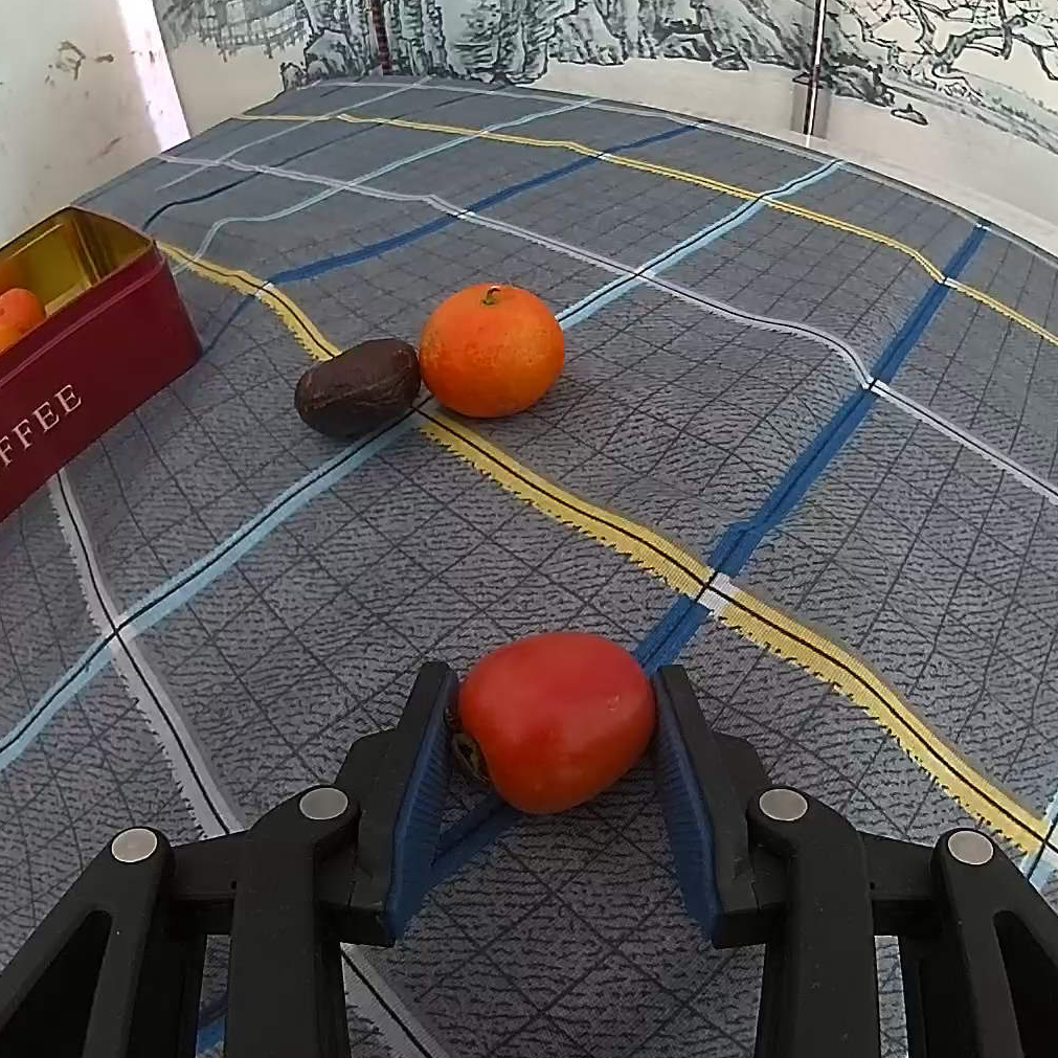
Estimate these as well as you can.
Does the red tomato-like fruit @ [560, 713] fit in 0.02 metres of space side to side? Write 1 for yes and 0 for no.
0

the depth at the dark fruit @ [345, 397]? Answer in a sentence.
The camera is separated from the dark fruit @ [345, 397] by 0.166 metres.

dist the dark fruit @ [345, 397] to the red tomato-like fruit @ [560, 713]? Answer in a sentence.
The red tomato-like fruit @ [560, 713] lies at a distance from the dark fruit @ [345, 397] of about 0.107 metres.

